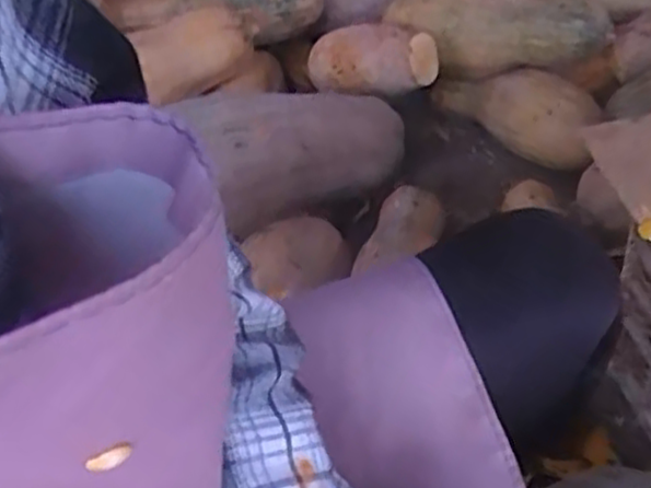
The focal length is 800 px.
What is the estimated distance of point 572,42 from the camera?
41.20 inches

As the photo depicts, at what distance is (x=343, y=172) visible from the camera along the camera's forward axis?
1.079m

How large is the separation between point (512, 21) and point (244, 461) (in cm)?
91.7

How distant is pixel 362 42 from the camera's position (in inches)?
42.27

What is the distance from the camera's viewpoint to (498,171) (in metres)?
1.152

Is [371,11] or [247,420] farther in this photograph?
[371,11]

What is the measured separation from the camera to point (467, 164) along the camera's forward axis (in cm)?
117.4

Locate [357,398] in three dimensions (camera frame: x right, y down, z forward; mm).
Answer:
(17, 83, 429)

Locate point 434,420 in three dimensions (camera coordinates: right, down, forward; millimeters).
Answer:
(58, 93, 419)

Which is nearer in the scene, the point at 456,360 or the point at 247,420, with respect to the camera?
the point at 247,420

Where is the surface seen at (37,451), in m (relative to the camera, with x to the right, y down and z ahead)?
(-0.059, 0.043, 0.173)

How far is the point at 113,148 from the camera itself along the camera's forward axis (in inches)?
8.63

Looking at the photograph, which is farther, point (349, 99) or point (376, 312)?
point (349, 99)

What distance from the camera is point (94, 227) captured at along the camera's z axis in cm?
22.6

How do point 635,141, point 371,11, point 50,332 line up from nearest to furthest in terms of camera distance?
point 50,332 → point 635,141 → point 371,11

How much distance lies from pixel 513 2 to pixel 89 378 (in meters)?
1.024

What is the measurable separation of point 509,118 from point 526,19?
137 mm

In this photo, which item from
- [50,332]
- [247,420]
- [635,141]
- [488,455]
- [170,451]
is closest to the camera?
[50,332]

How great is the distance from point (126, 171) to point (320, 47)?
97.5 centimetres

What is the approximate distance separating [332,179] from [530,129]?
0.922 feet

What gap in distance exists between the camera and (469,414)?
0.417m

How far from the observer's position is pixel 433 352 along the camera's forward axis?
1.394ft

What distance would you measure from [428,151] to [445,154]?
0.098 feet
